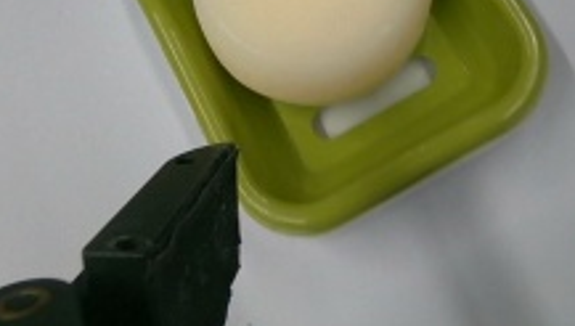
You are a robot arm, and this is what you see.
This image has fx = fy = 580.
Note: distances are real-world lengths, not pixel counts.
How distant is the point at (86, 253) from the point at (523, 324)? about 14.1 centimeters
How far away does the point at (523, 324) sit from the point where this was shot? about 16.7 centimeters
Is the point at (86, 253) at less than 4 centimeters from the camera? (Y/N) N
